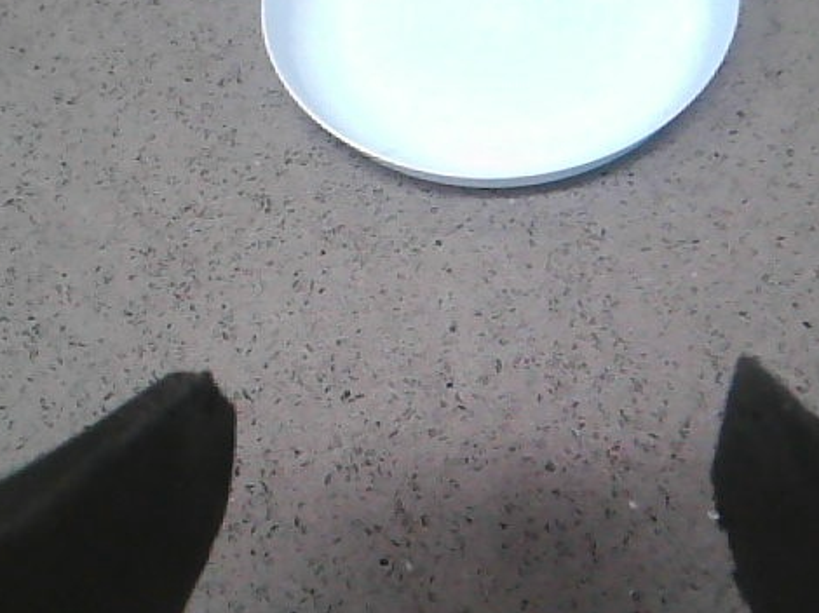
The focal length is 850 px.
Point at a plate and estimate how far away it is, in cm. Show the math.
Position in the image: (492, 25)
Endpoints: (263, 25), (734, 25)
Span in pixels = 734 - 263 = 471 px
Physical span: about 17.8 cm
Depth = focal length * physical span / span in pixels = 850 * 17.8 / 471 = 32.1 cm
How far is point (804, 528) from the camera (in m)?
0.09
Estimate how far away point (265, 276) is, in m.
0.30
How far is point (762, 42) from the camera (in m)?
0.34
